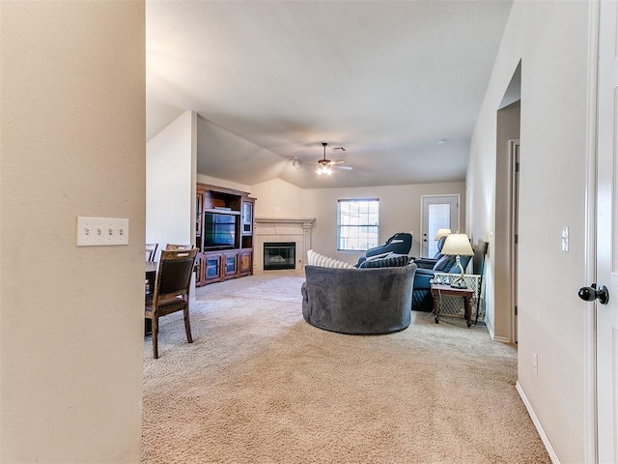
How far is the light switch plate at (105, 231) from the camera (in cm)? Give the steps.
Endpoints: (76, 231), (129, 231)
True size ≈ 21.0 cm
Size in pixels = 129 - 76 = 53 px
Focal length ≈ 310 px
Depth = focal length × true size / size in pixels = 310 × 21.0 / 53 = 122.8 cm
